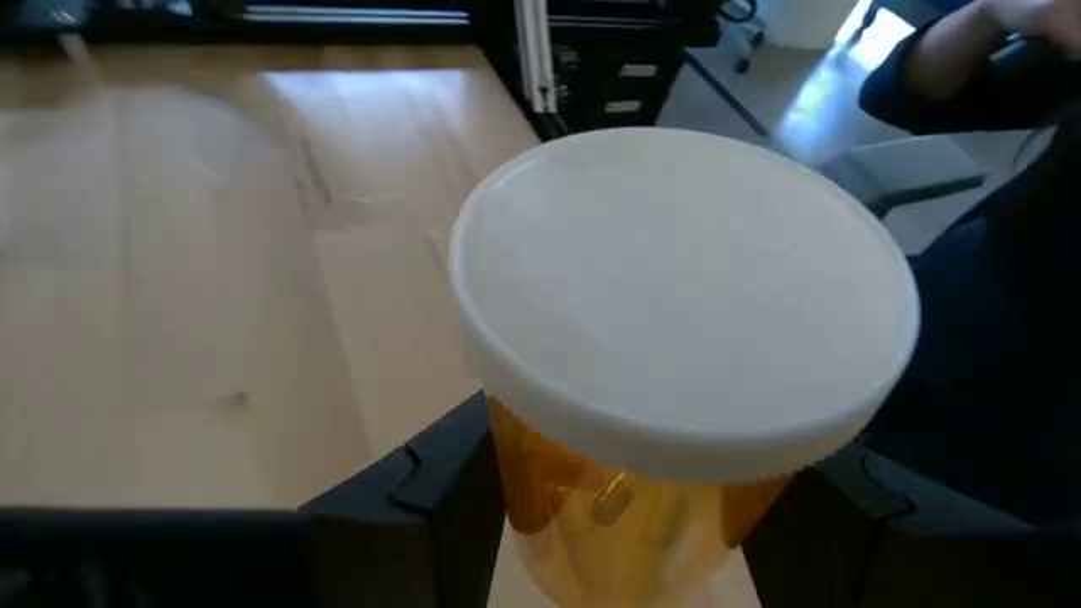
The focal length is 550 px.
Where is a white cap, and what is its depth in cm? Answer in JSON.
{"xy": [684, 313], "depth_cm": 6.0}
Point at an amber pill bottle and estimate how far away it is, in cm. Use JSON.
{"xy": [625, 497], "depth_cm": 6.2}
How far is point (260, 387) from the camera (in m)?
0.261
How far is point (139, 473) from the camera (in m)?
0.226
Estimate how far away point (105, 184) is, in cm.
30.5
